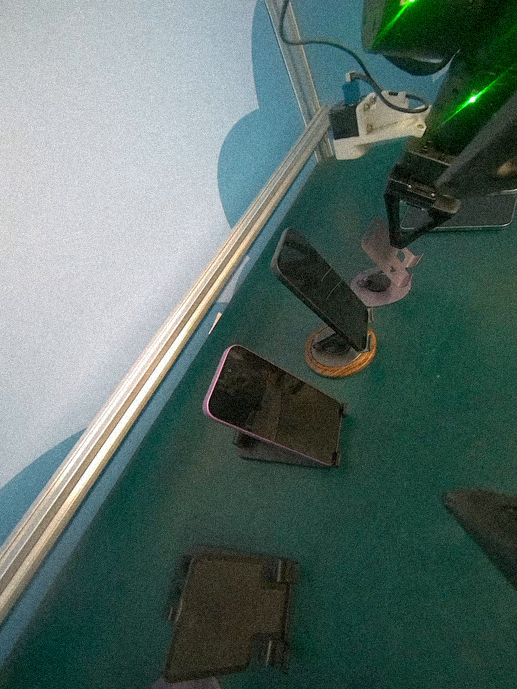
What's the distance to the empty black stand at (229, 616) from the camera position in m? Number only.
0.221
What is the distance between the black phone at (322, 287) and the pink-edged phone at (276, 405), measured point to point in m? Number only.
0.128
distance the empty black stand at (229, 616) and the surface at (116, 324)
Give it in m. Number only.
0.340
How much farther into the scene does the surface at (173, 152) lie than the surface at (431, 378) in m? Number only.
0.138
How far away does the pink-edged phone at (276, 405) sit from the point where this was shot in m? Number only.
0.270
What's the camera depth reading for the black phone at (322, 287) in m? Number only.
0.296
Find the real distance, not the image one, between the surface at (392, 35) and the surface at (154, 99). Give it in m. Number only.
0.362
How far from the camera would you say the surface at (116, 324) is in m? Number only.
0.413
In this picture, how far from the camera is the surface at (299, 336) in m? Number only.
0.433
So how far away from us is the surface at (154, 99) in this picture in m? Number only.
0.423
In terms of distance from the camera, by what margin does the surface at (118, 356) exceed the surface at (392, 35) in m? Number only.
0.247
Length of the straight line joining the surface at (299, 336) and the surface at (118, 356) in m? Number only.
0.241
